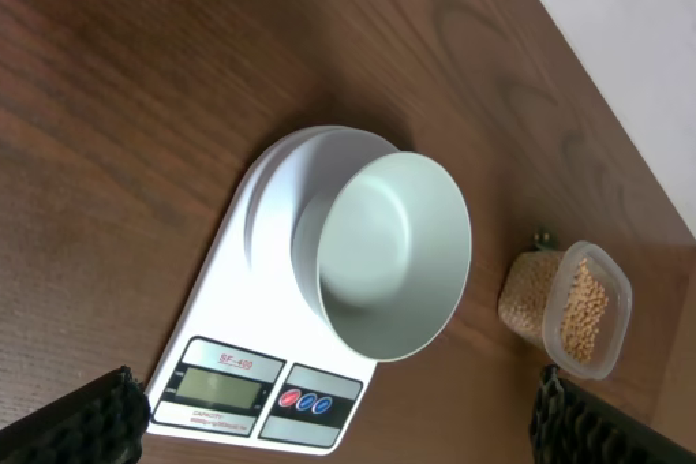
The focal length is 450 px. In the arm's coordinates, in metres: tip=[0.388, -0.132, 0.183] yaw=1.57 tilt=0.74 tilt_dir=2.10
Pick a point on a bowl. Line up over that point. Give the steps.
Bowl: pixel (389, 258)
Spot straight below the gripper: (126, 275)
Offset right in the image ≈ 0.158 m
Offset up in the image ≈ 0.002 m
Image right, in the arm's axes = (cos(yaw), sin(yaw)) = (cos(1.57), sin(1.57)) = (0.001, 1.000)
Image up, in the arm's axes = (-sin(yaw), cos(yaw)) = (-1.000, 0.001)
Move = offset right * image right + offset up * image up = 0.158 * (0.001, 1.000) + 0.002 * (-1.000, 0.001) = (-0.002, 0.158) m
Target = tip + move = (0.388, -0.132) + (-0.002, 0.158) = (0.386, 0.026) m
Distance to move = sqrt((-0.002)^2 + 0.158^2) = 0.158 m
Lined up before the move (within 0.02 m)? 0.158 >= 0.02, so no
